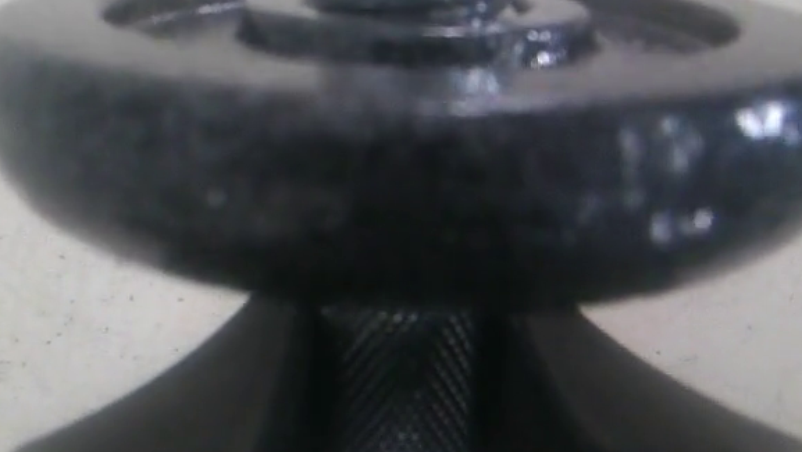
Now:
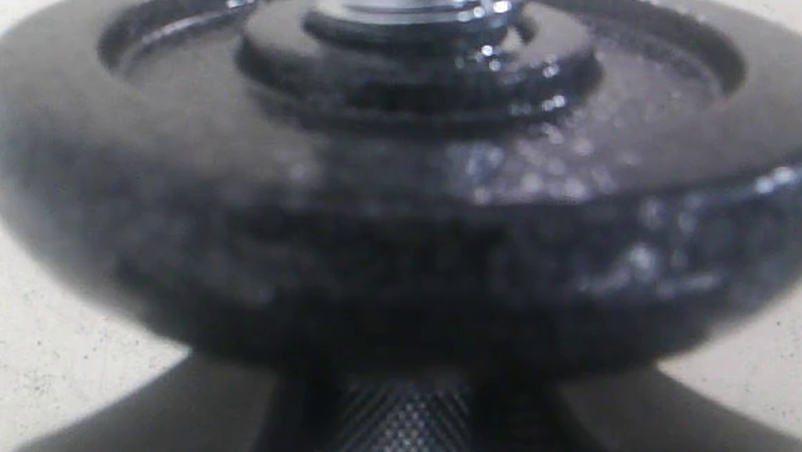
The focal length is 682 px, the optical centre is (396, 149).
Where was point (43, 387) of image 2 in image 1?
[0, 374]
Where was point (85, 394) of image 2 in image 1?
[47, 383]
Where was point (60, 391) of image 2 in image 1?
[19, 379]
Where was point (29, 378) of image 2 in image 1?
out of view
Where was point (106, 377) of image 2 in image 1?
[71, 365]
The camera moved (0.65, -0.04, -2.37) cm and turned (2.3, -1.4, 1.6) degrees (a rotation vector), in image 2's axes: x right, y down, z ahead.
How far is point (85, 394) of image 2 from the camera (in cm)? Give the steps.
In image 1: (47, 383)
Lens distortion: small
Without the rotation = (47, 383) rotated by (-2.3, 1.4, -1.6) degrees = (70, 421)
Shift in y = 421 − 394 = 27 px
Pixels from centre = 421 − 149 = 272 px
Depth = (focal length × move down − pixels from centre × move ahead) / shift = (682 × (-0.04) − 272 × (-2.37)) / 27 = (-27.28 − (-644.64)) / 27 = 617.36 / 27 = 22.9 cm
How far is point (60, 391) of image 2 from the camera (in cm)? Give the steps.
In image 1: (19, 379)
Lens distortion: small
Without the rotation = (19, 379) rotated by (-2.3, 1.4, -1.6) degrees = (42, 417)
Shift in y = 417 − 391 = 26 px
Pixels from centre = 417 − 149 = 268 px
Depth = (focal length × move down − pixels from centre × move ahead) / shift = (682 × (-0.04) − 268 × (-2.37)) / 26 = (-27.28 − (-635.16)) / 26 = 607.88 / 26 = 23.4 cm
